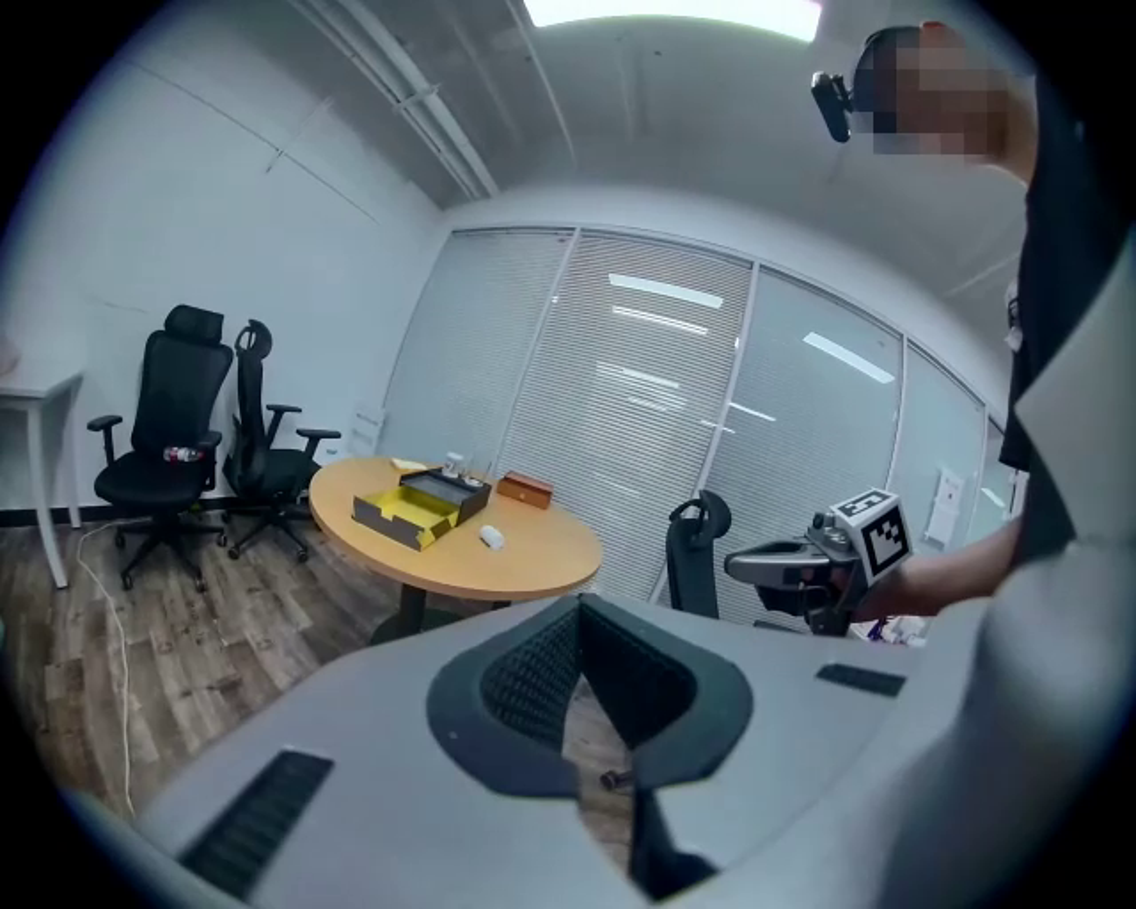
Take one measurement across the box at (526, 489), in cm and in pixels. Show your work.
True span ≈ 23.2 cm
Edge pixels: (501, 481), (551, 498)
Span in the image = sqrt((551 - 501)^2 + (498 - 481)^2) = 53 px
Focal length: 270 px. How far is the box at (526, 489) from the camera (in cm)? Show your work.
Distance from the camera = focal length * true span / span in the image = 270 * 23.2 / 53 = 118.2 cm
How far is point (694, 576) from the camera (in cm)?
72.1
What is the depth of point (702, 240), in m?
1.21
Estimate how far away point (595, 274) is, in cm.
138.9
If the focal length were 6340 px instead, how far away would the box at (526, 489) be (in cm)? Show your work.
Distance from the camera = focal length * true span / span in the image = 6340 * 23.2 / 53 = 2775.2 cm
